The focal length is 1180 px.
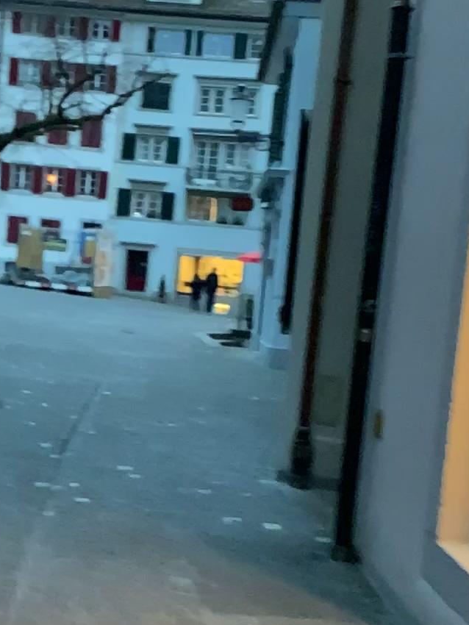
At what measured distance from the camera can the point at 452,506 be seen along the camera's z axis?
13.9 ft

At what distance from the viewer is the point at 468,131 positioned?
14.0 feet

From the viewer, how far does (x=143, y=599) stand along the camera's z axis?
14.3 feet

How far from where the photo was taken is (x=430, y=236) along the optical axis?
4.55 metres

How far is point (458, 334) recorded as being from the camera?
4.21 meters
